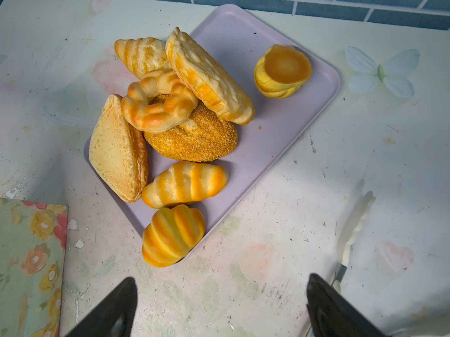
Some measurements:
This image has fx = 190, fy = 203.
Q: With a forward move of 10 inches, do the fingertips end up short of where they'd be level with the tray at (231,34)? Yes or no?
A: Yes
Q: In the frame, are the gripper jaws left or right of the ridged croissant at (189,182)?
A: right
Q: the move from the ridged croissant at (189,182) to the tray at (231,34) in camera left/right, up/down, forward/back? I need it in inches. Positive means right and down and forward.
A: [2.5, -9.8, 3.1]
